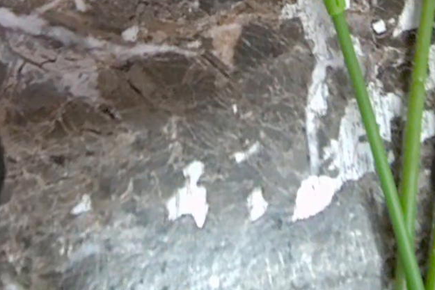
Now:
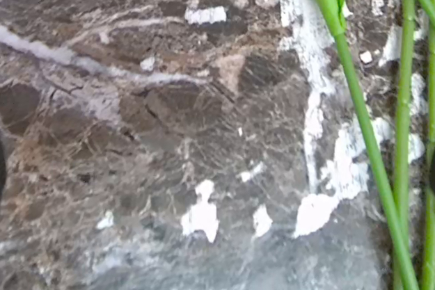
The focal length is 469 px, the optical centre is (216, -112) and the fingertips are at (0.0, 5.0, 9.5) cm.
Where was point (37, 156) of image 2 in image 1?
[4, 136]
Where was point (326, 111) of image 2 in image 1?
[332, 86]
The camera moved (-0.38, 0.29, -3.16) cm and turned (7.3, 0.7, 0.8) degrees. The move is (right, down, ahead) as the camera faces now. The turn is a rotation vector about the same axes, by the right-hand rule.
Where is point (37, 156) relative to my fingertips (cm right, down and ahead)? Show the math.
Match in image 1: (4, 136)
Lens distortion: small
Without the rotation = (4, 136) rotated by (-7.3, -0.7, -0.8) degrees = (-17, 224)
Parallax in y = 224 - 156 = 68 px
Pixels from centre = 224 - (-112) = 336 px
Depth = (focal length × move down - pixels from centre × move ahead) / parallax = (469 × 0.29 - 336 × (-3.16)) / 68 = (136.01 - (-1061.76)) / 68 = 1197.77 / 68 = 17.6 cm
Right of the camera ≈ -6.7 cm
Down from the camera ≈ 9.4 cm
From the fingertips = (right, down, depth) - fingertips = (-6.7, 9.4, 17.6) - (0.0, 5.0, 9.5) = (-6.7, 4.4, 8.1) cm
Between the fingers? no
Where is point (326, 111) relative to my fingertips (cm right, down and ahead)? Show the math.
Match in image 1: (332, 86)
Lens distortion: small
Without the rotation = (332, 86) rotated by (-7.3, -0.7, -0.8) degrees = (337, 158)
Parallax in y = 158 - 111 = 47 px
Pixels from centre = 158 - (-112) = 270 px
Depth = (focal length × move down - pixels from centre × move ahead) / parallax = (469 × 0.29 - 270 × (-3.16)) / 47 = (136.01 - (-853.2)) / 47 = 989.21 / 47 = 21.0 cm
Right of the camera ≈ 5.0 cm
Down from the camera ≈ 9.4 cm
From the fingertips = (right, down, depth) - fingertips = (5.0, 9.4, 21.0) - (0.0, 5.0, 9.5) = (5.0, 4.4, 11.5) cm
Between the fingers? no
